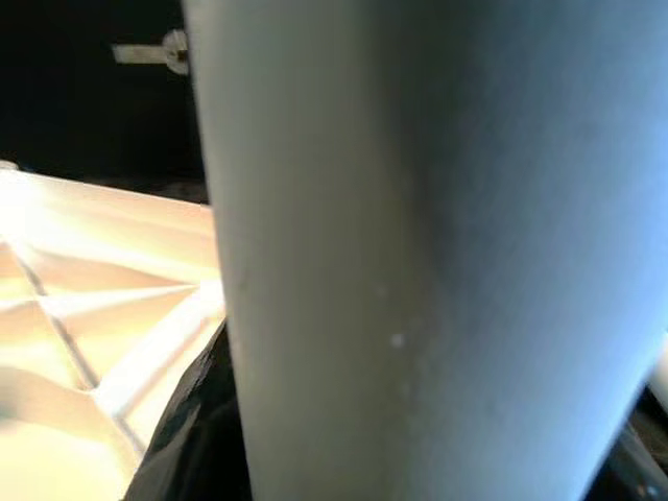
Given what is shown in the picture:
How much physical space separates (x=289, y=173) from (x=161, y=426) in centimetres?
4.4

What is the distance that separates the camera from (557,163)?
48mm

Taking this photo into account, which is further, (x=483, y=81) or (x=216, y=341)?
(x=216, y=341)

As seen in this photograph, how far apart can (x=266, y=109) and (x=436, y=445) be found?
0.164 ft

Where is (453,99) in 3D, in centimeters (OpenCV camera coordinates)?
(1.3, -1.6, 4.6)

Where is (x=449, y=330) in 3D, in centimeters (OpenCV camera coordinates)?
(1.4, 1.1, 5.3)

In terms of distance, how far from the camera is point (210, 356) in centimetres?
7.1

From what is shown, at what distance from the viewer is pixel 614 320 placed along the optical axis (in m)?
0.056

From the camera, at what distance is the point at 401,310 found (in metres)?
0.053

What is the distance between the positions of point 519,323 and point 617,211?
1.8cm

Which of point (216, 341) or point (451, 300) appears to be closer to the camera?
point (451, 300)

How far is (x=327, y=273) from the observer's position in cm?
5.4

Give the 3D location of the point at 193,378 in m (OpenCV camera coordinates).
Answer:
(-0.023, 0.022, 0.068)

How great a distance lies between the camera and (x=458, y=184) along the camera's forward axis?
0.048m

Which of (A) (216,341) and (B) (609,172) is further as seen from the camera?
(A) (216,341)

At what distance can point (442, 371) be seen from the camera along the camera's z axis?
5.4cm

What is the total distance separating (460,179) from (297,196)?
20mm

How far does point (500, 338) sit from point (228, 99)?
4.7cm

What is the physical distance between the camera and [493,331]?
53mm

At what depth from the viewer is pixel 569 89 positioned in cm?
4.7

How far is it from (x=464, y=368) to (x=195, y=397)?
0.041 metres
